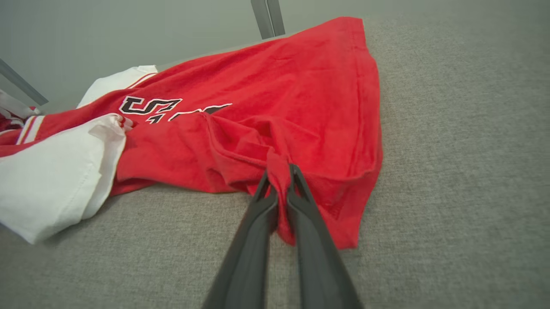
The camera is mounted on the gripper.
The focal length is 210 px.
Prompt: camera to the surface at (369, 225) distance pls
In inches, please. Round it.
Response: Around 5 inches.

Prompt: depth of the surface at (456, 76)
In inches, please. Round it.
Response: Depth: 7 inches.

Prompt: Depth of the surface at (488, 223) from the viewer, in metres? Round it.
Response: Maybe 0.11 metres.

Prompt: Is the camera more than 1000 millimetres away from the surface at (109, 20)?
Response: Nope.

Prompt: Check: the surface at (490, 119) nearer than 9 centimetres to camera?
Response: Nope.

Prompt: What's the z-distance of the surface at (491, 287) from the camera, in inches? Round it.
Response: Maybe 4 inches.

